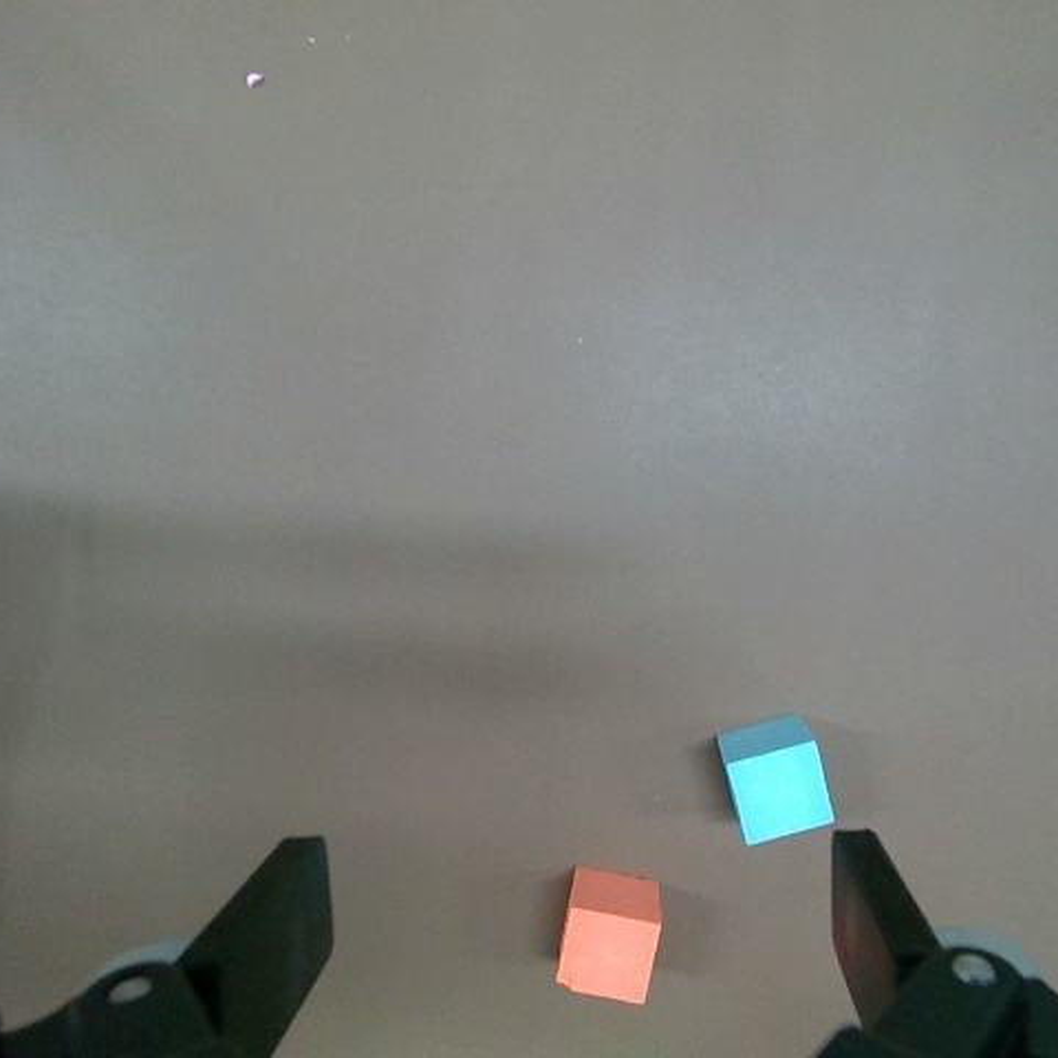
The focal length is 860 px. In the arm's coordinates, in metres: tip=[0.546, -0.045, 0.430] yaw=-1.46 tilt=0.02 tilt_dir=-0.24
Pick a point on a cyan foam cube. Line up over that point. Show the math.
Cyan foam cube: pixel (774, 770)
Going straight down, the gripper lands at: (614, 557)
Gap right in the picture: about 0.103 m
Gap up in the picture: about -0.135 m
Picture right, in the arm's axes = (cos(yaw), sin(yaw)) = (cos(-1.46), sin(-1.46)) = (0.111, -0.994)
Picture up, in the arm's axes = (-sin(yaw), cos(yaw)) = (0.994, 0.111)
Move = gap right * picture right + gap up * picture up = 0.103 * (0.111, -0.994) + (-0.135) * (0.994, 0.111) = (-0.123, -0.117) m
Goal = tip + move = (0.546, -0.045) + (-0.123, -0.117) = (0.423, -0.162) m
Length of the move = sqrt((-0.123)^2 + (-0.117)^2) = 0.170 m
Lined up before moving (within 0.02 m)? 0.170 >= 0.02, so no
